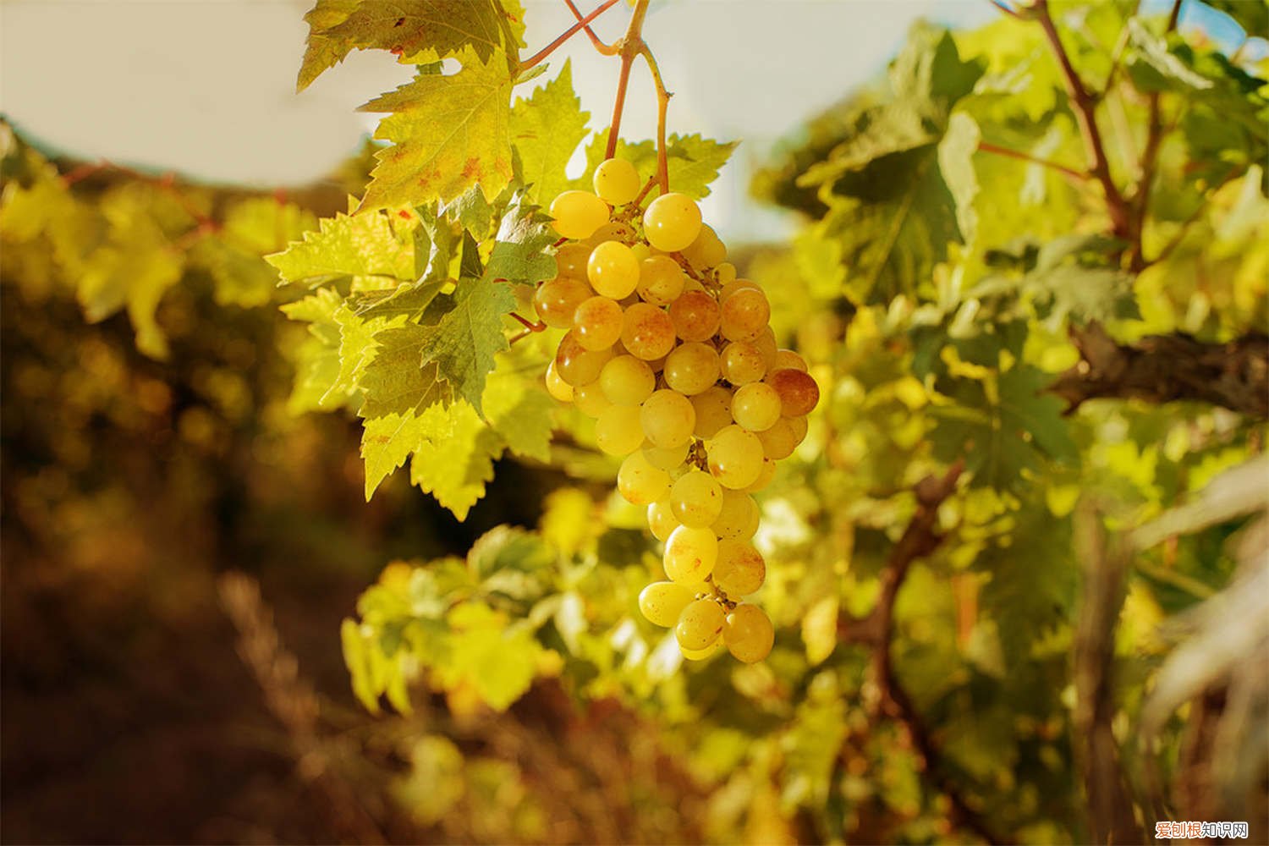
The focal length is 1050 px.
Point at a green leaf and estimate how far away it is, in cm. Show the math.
Position in the image: (443, 136)
Edges: (362, 211), (509, 71)
Size in the image = √((509 - 362)² + (211 - 71)²) = 203 px
True size ≈ 7.2 cm
Depth = focal length × true size / size in the image = 1050 × 7.2 / 203 = 37.2 cm
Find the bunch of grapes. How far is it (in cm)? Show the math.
Position in the image: (675, 395)
Edges: (611, 159), (751, 661)
Size in the image = √((751 - 611)² + (661 - 159)²) = 521 px
True size ≈ 18.7 cm
Depth = focal length × true size / size in the image = 1050 × 18.7 / 521 = 37.7 cm
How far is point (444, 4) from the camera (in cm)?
36.9
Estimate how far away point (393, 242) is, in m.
0.433
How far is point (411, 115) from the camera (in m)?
0.366
